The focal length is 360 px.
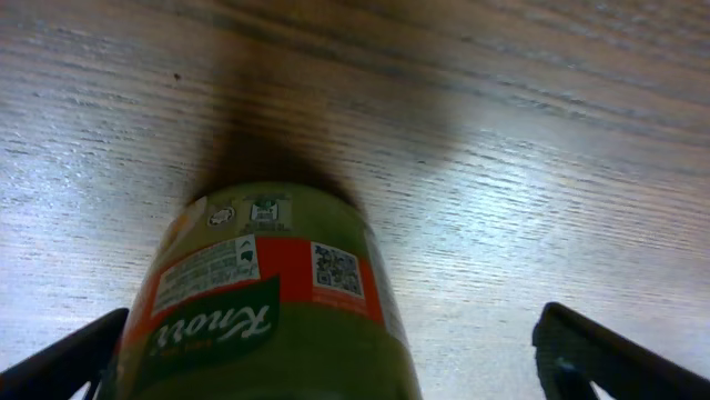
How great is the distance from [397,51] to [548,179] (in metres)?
0.062

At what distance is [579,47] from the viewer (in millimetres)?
83

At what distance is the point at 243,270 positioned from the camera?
6.7cm

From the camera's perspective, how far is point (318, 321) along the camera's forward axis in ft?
0.204

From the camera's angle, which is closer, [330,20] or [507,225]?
[330,20]

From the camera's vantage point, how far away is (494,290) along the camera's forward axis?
140 millimetres

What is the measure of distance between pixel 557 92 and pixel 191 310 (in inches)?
3.76

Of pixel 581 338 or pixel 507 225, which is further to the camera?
pixel 507 225

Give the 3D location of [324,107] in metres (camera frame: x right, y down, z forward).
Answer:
(-0.008, -0.022, 0.085)

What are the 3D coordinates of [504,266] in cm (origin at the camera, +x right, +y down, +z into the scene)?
(5.4, 2.4, 13.1)

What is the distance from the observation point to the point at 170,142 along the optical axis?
8.6cm

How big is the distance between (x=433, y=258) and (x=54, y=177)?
0.109 metres

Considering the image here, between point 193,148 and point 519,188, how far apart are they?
0.092 meters

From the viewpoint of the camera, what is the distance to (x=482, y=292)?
14.0 centimetres

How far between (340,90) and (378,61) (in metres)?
0.011

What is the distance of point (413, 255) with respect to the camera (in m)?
0.121

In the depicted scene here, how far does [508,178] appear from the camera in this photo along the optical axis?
10.5cm

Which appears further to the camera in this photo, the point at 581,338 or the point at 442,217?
the point at 442,217

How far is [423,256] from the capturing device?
0.400 ft

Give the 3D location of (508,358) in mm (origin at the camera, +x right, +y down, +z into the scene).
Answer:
(75, 78, 177)
